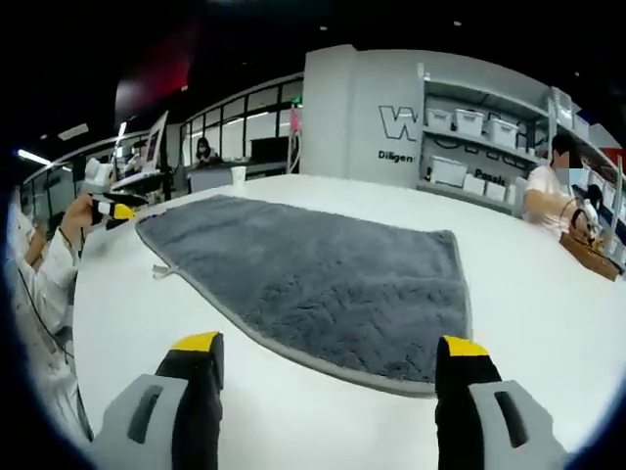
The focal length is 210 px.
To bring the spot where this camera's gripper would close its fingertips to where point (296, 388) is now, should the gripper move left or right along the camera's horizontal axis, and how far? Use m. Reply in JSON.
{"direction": "left", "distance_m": 0.031}

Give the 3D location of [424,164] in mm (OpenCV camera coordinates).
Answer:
(1241, -982, 2223)

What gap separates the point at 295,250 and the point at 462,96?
260.9cm

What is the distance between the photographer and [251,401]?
4.12 inches

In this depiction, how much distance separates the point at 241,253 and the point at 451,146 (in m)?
2.674

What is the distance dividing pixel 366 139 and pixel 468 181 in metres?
1.420

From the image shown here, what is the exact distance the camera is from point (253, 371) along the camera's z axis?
0.128 metres

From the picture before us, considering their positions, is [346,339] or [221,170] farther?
[221,170]

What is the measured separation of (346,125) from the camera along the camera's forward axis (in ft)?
7.979

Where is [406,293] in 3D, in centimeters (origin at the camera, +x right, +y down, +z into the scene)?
(9.2, 5.6, 21.7)

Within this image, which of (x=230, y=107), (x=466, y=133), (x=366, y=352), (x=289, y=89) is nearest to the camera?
(x=366, y=352)

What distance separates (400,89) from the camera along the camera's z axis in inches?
78.24

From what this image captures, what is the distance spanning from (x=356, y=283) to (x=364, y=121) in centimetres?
276.2

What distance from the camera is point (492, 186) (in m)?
1.609

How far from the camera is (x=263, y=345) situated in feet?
0.499

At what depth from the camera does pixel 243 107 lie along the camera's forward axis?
365.8cm

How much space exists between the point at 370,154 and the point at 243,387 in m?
2.828

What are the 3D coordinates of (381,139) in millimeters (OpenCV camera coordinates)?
(746, -1368, 2391)

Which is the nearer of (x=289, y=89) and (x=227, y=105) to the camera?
(x=289, y=89)

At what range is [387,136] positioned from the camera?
7.699 feet

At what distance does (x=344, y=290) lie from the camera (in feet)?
0.739

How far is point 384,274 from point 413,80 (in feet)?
9.415

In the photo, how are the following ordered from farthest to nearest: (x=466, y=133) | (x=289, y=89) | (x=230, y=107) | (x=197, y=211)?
1. (x=230, y=107)
2. (x=289, y=89)
3. (x=466, y=133)
4. (x=197, y=211)

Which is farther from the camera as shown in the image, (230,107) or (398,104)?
(230,107)

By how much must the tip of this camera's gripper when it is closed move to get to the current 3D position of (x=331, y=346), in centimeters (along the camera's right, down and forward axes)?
(-0.6, 2.9, 2.8)

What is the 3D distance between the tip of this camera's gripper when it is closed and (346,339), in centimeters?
4.5

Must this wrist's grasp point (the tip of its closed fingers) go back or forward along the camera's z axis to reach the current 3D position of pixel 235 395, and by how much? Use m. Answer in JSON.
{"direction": "back", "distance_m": 0.020}
